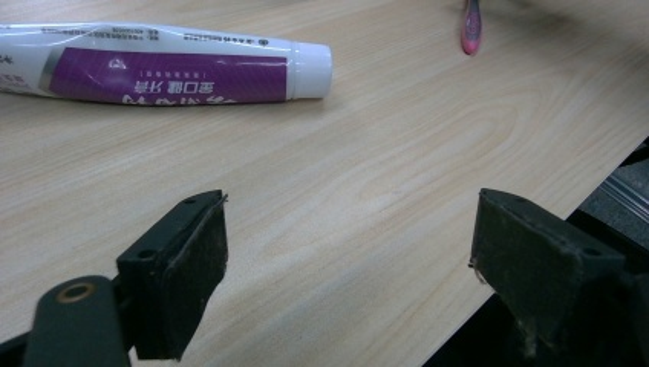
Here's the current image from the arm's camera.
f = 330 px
<question>Compute the depth of the tube at (164, 72) in camera coordinates. In cm, please. Answer in JSON.</question>
<answer>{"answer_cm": 15.6}</answer>
<question>distance from camera to the surface at (496, 32) in cm? Answer in JSON.</question>
<answer>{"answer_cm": 25.8}</answer>
<question>Please report the distance between the lens and the surface at (290, 97). In cm, please. Answer in JSON.</question>
<answer>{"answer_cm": 17.4}</answer>
<question>The surface at (216, 167) further away than the surface at (484, 315)? Answer in JSON.</question>
<answer>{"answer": true}</answer>
